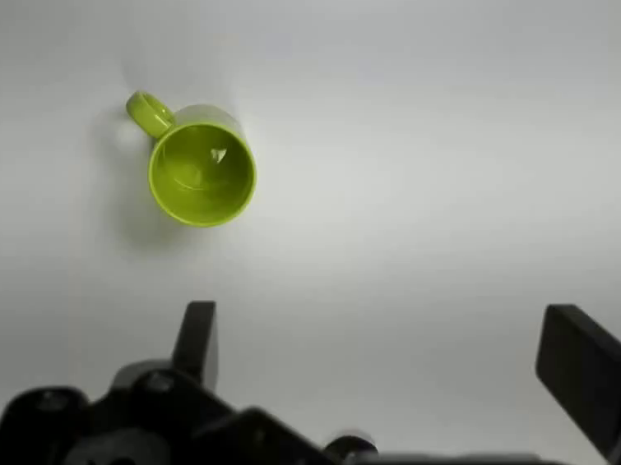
[INFO] measured depth of the mug at pixel (203, 177): 56 centimeters
[INFO] est. distance the mug at pixel (203, 177) to the spot at pixel (92, 354): 23 centimeters
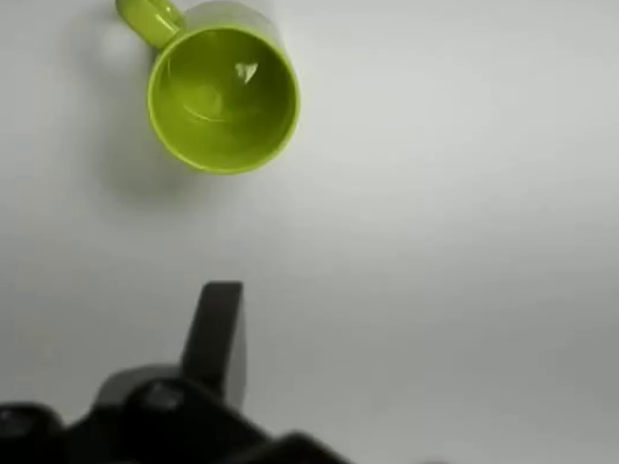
[INFO] measured depth of the mug at pixel (223, 102): 57 centimeters
[INFO] est. distance the spot at pixel (392, 234) to the mug at pixel (223, 102): 16 centimeters
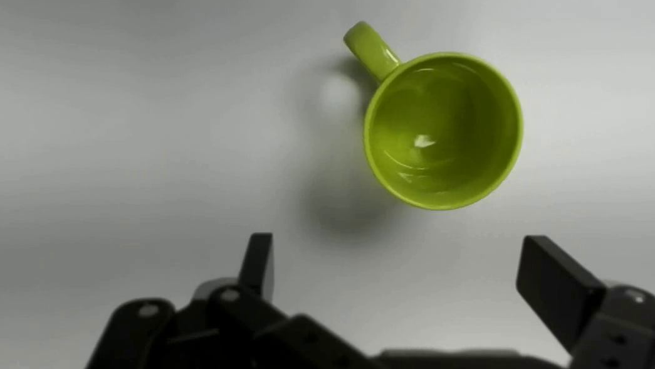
[INFO] measured depth of the mug at pixel (442, 130): 34 centimeters
[INFO] est. distance the spot at pixel (644, 253) to the mug at pixel (442, 130): 18 centimeters
